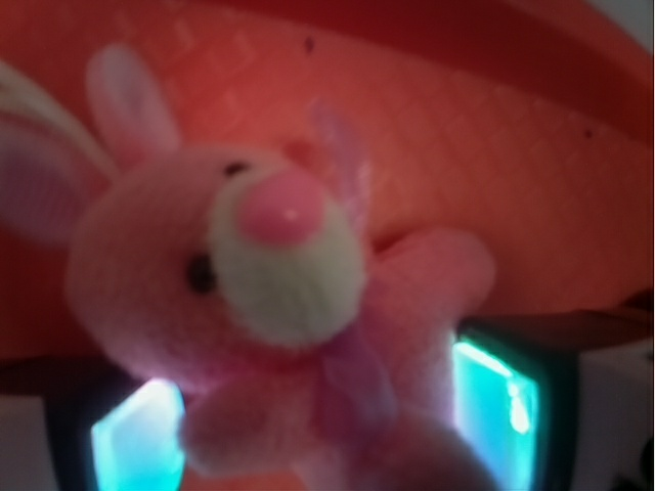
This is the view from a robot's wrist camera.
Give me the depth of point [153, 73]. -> Close to 6.0 cm.
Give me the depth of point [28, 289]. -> Close to 6.0 cm.
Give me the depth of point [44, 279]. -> Close to 6.0 cm.
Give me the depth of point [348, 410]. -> Close to 5.8 cm.
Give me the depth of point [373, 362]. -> Close to 6.1 cm.
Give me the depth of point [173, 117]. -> Close to 6.0 cm.
